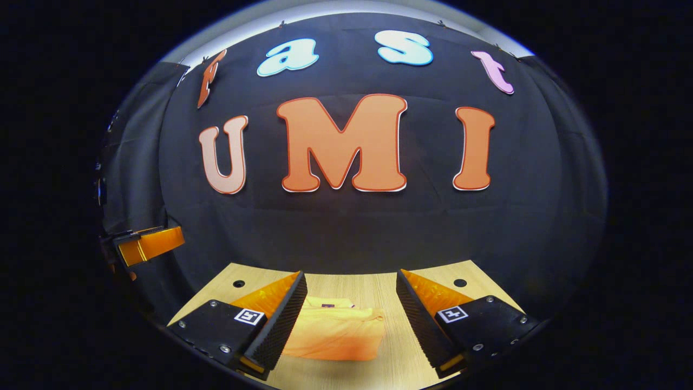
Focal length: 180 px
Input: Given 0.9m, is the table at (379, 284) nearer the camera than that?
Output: Yes
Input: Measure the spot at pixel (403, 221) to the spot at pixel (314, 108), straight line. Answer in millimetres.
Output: 448
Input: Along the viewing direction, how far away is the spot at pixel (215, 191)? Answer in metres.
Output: 0.52
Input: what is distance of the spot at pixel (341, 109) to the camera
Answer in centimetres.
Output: 40
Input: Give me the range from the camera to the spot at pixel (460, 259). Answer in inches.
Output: 22
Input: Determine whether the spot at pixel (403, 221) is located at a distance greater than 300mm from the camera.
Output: Yes
